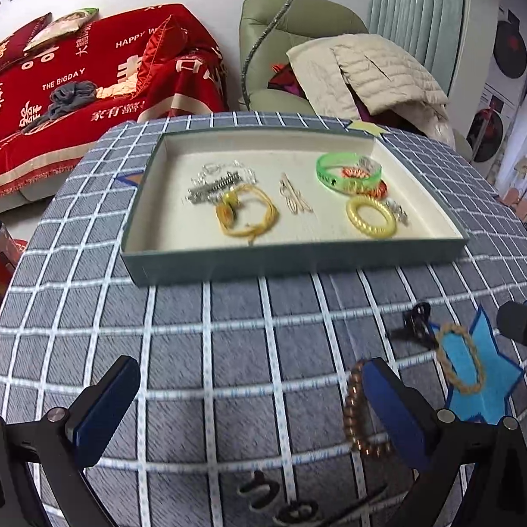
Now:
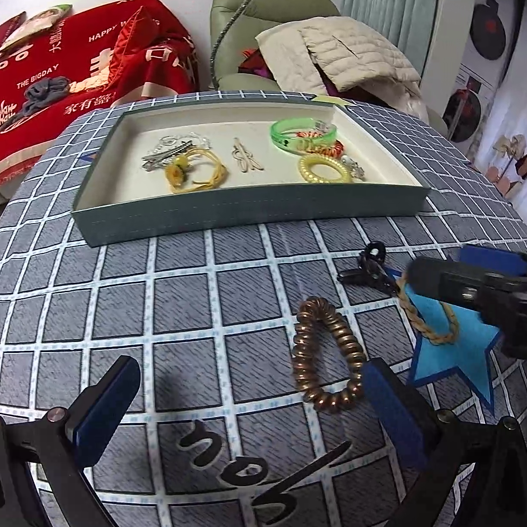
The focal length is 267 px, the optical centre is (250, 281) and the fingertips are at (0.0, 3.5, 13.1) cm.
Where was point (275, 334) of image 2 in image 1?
[329, 390]
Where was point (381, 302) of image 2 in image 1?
[421, 357]
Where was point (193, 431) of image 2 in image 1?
[253, 480]
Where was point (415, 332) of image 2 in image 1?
[448, 384]
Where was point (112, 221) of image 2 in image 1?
[165, 267]
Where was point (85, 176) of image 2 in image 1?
[130, 207]
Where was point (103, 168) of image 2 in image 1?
[147, 199]
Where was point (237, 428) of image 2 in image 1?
[293, 475]
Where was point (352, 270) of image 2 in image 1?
[399, 328]
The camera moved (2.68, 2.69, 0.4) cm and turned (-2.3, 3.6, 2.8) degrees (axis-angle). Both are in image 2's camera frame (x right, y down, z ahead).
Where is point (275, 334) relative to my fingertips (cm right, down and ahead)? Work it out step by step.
In image 1: (329, 390)
Lens distortion: too large to triangulate
Depth by eye ≈ 14.4 cm
Right of the camera = (x - centre x) × depth / focal length = (275 - 250) × 14.4 / 267 = 1.3 cm
Down from the camera = (y - centre y) × depth / focal length = (334 - 281) × 14.4 / 267 = 2.9 cm
From the fingertips = (right, down, depth) - fingertips = (1.3, 2.9, 14.4) - (0.0, 3.5, 13.1) = (1.3, -0.6, 1.3) cm
Would the fingertips close on that exact spot? maybe
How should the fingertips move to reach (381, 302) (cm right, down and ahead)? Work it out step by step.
In image 1: (421, 357)
Lens distortion: too large to triangulate
Depth by eye ≈ 15.9 cm
Right of the camera ≈ 8.6 cm
Down from the camera ≈ 1.4 cm
From the fingertips = (right, down, depth) - fingertips = (8.6, 1.4, 15.9) - (0.0, 3.5, 13.1) = (8.6, -2.1, 2.8) cm
Would the fingertips close on that exact spot? no
